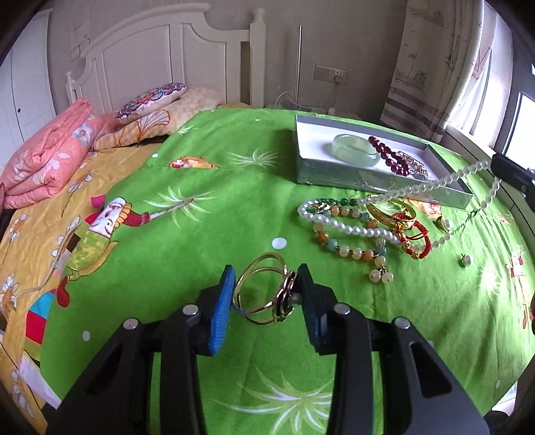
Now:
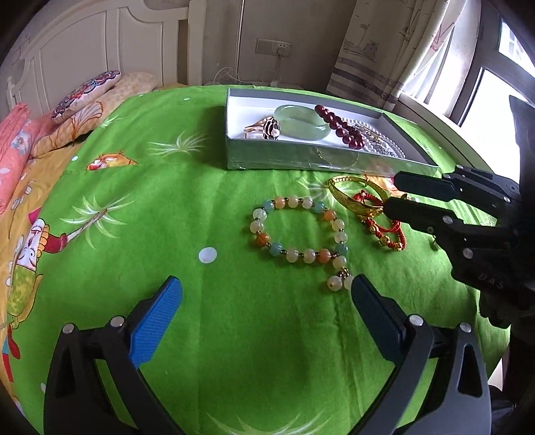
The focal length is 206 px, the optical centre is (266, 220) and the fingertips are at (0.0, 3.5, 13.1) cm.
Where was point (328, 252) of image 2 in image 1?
[372, 252]
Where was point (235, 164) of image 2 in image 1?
[304, 179]
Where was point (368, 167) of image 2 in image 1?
[411, 192]
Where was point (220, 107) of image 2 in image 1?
[288, 130]
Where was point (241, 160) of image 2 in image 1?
[309, 176]
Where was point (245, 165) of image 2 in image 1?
[312, 181]
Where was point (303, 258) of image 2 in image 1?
[352, 255]
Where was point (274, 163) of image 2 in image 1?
[335, 182]
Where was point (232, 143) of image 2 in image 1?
[304, 161]
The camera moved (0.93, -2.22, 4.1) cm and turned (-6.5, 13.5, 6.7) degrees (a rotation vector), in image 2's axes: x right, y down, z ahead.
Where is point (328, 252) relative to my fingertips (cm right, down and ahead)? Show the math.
Match in image 1: (372, 252)
Lens distortion: significant, but it mostly cancels in the depth
Without the rotation = (372, 252) rotated by (6.5, -13.5, -6.7) degrees = (317, 218)
Shift in y = 218 - 252 = -34 px
Pixels from centre = 218 - 220 = -2 px
Depth = (focal length * move down - pixels from centre * move ahead) / shift = (206 * (-2.22) - (-2) * 4.1) / (-34) = (-457.32 - (-8.2)) / (-34) = -449.12 / (-34) = 13.2 cm
Right of the camera: about 4.1 cm
Down from the camera: about 2.2 cm
Offset = (right, down, depth) - fingertips = (4.1, 2.2, 13.2) - (0.0, 3.5, 13.1) = (4.1, -1.3, 0.1) cm
Is that point where the fingertips would close? maybe
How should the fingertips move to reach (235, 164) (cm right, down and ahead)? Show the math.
Match in image 1: (304, 179)
Lens distortion: too large to triangulate
Depth: about 17.9 cm
Right of the camera: about -2.8 cm
Down from the camera: about -5.0 cm
Offset = (right, down, depth) - fingertips = (-2.8, -5.0, 17.9) - (0.0, 3.5, 13.1) = (-2.8, -8.5, 4.8) cm
Is that point where the fingertips would close? no
